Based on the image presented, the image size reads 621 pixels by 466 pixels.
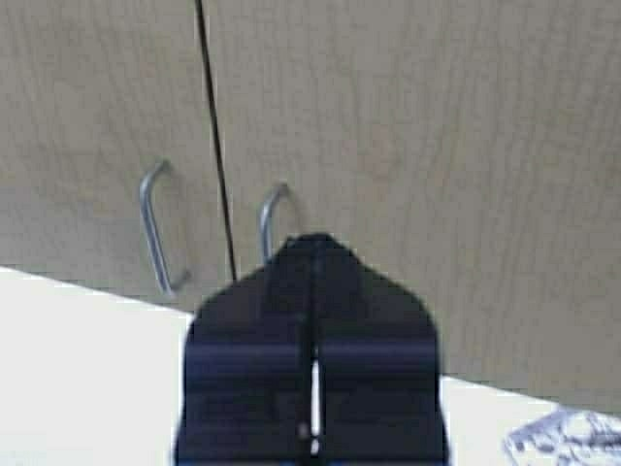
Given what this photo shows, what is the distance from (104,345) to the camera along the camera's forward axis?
30.58 inches
